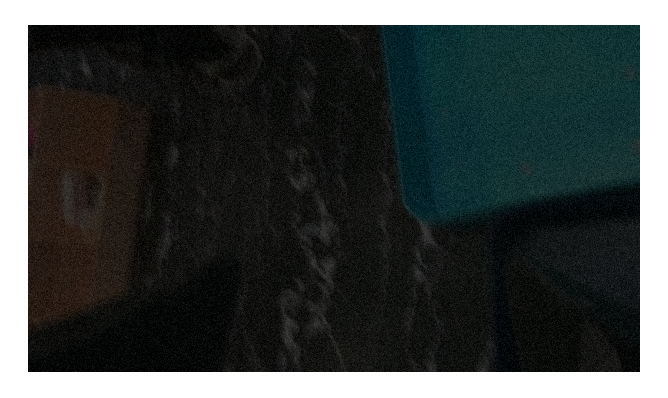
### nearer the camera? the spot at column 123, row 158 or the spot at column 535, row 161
spot at column 535, row 161

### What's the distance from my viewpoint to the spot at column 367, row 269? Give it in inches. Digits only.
16

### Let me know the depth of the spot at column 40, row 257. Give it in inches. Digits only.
22

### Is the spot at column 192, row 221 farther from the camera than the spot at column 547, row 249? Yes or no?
Yes.

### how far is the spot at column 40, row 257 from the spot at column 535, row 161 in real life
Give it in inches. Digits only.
21

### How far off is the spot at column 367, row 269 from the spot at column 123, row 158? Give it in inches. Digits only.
13

